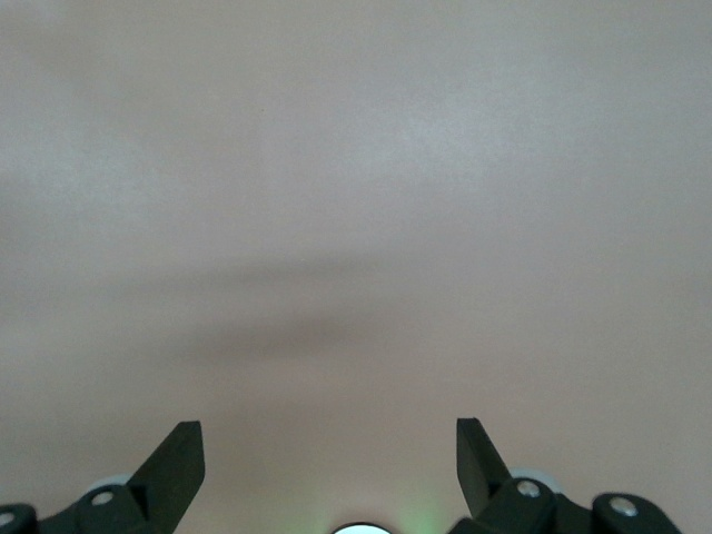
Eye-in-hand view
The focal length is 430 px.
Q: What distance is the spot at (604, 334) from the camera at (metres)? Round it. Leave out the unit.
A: 0.64
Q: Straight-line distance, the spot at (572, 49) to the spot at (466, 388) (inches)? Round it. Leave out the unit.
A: 20
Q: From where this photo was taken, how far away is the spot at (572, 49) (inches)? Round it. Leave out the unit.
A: 22
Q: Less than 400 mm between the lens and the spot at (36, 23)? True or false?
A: False
